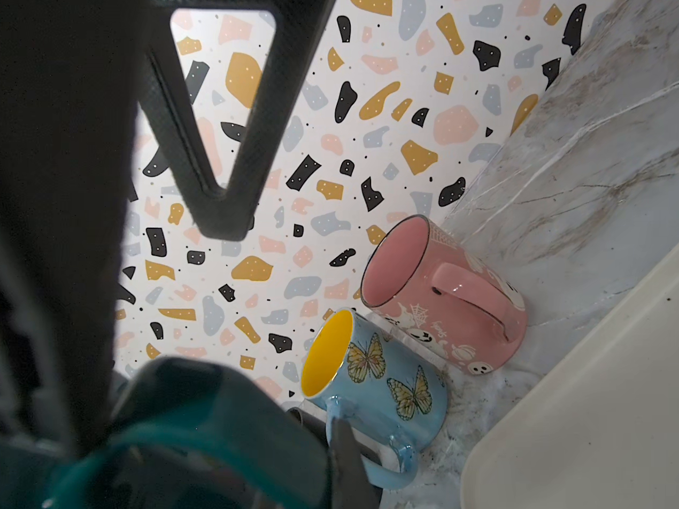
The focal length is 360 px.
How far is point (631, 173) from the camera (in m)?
0.29
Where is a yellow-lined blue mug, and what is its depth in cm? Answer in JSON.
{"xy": [367, 379], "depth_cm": 29.8}
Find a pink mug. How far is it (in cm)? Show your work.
Pixel: (441, 310)
Edge pixels: (417, 340), (475, 257)
Size in pixels = √((475 − 417)² + (340 − 257)²) = 101 px
True size ≈ 7.9 cm
Distance from the camera = focal length × true size / size in pixels = 360 × 7.9 / 101 = 28.2 cm
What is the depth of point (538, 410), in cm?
25.0
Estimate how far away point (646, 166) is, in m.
0.28
